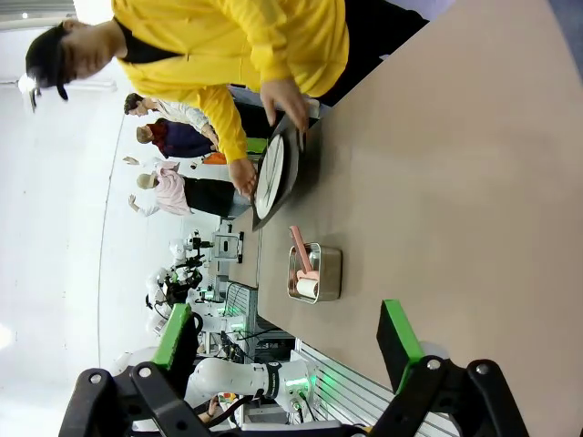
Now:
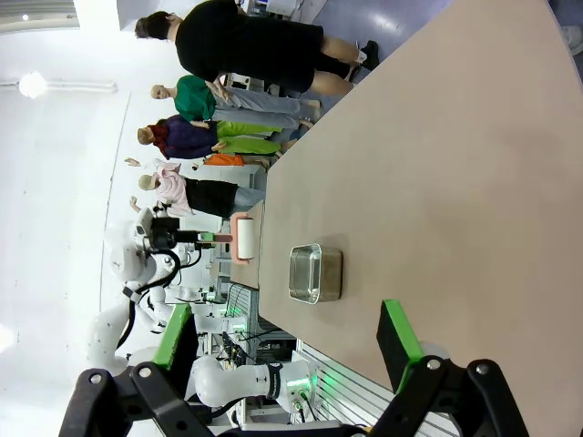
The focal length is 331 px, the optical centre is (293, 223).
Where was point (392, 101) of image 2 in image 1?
[392, 101]
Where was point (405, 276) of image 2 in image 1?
[405, 276]
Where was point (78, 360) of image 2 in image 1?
[78, 359]
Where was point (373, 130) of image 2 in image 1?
[373, 130]
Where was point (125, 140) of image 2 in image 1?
[124, 139]
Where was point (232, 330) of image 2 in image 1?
[231, 330]
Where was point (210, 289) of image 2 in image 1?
[209, 289]
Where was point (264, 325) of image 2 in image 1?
[263, 324]
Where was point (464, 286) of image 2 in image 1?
[463, 286]
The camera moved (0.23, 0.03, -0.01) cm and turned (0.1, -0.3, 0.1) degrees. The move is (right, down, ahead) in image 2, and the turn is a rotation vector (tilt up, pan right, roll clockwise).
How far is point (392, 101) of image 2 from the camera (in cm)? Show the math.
Match in image 1: (392, 101)
Lens distortion: too large to triangulate
Depth ≈ 55.7 cm
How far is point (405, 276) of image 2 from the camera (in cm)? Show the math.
Match in image 1: (405, 276)
Lens distortion: too large to triangulate
Depth ≈ 48.6 cm
